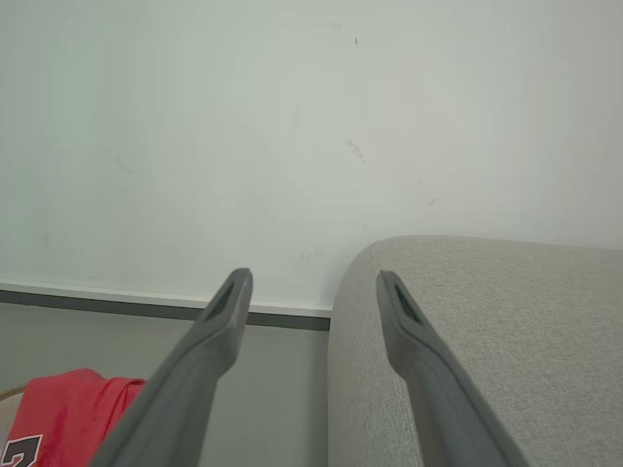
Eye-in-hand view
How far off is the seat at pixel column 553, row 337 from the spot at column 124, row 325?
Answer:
Estimated: 80.8 cm.
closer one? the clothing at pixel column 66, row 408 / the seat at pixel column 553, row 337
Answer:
The seat is closer.
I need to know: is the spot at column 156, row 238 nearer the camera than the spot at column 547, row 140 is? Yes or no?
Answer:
No
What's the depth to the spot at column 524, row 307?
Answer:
30.7 cm, roughly.
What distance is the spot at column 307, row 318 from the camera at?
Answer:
That's 73.6 cm.
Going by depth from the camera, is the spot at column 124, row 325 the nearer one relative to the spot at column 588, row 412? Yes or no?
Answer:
No
